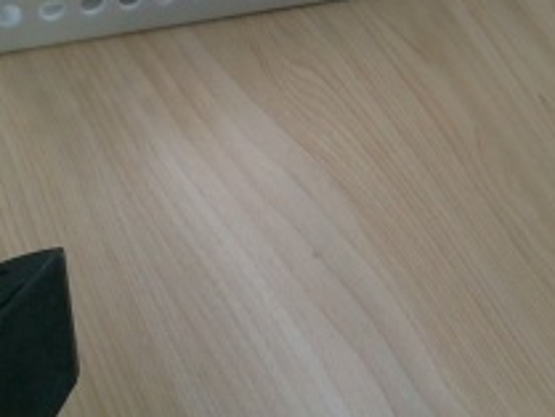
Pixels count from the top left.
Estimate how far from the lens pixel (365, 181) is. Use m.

about 0.255 meters

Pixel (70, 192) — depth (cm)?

about 20.6 centimeters

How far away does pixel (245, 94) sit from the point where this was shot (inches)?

about 10.0 inches

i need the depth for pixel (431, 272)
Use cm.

about 24.5 centimeters

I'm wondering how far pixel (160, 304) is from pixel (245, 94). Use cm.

about 10.2 centimeters

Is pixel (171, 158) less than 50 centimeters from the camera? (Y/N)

Y

